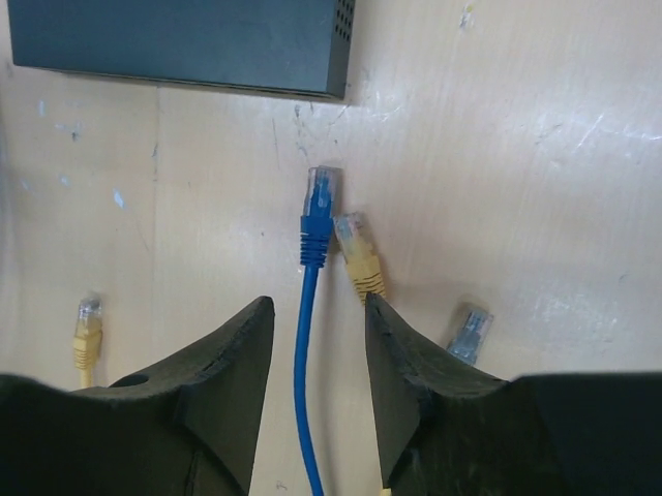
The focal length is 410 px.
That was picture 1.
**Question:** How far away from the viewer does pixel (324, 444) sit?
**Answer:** 224 mm

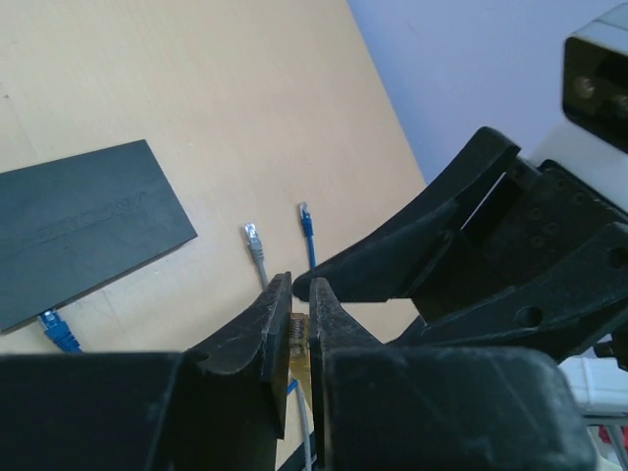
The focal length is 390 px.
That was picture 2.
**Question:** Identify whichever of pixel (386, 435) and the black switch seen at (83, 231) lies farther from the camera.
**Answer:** the black switch seen at (83, 231)

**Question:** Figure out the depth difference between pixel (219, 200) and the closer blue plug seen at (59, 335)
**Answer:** 141 mm

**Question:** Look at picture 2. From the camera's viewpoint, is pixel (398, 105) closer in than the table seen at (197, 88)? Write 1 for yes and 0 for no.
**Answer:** 0

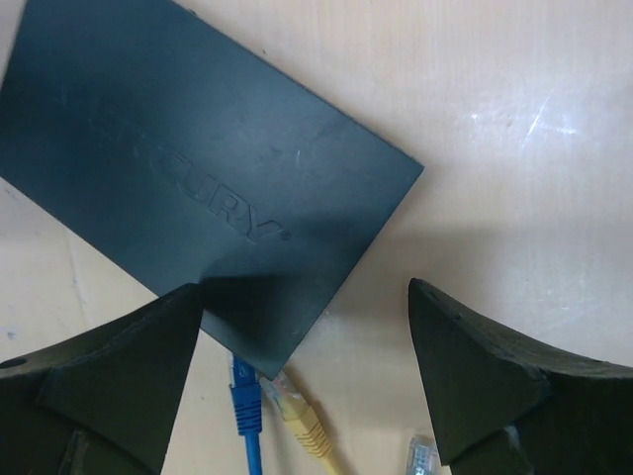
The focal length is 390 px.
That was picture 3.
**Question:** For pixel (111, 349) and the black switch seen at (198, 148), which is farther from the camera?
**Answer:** the black switch seen at (198, 148)

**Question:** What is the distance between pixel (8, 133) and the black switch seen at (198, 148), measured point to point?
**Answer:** 88 mm

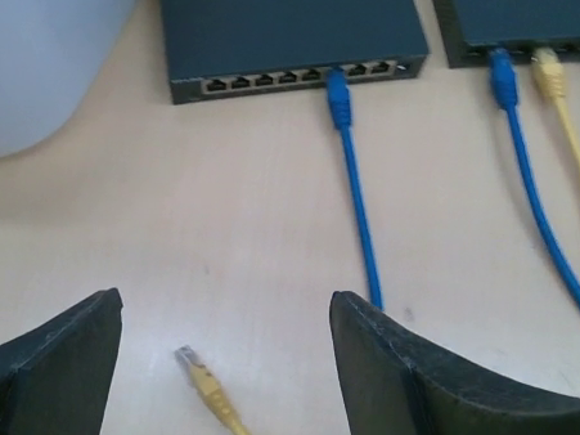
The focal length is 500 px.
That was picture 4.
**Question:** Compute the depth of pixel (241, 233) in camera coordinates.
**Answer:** 284 mm

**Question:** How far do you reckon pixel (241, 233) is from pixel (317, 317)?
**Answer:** 63 mm

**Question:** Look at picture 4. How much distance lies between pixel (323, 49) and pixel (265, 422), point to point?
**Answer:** 216 mm

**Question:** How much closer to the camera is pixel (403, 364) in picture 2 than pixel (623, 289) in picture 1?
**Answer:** 130 mm

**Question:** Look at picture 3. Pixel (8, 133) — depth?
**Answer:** 160 mm

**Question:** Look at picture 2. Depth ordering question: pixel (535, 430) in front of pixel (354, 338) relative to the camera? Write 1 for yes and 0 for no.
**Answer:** 1

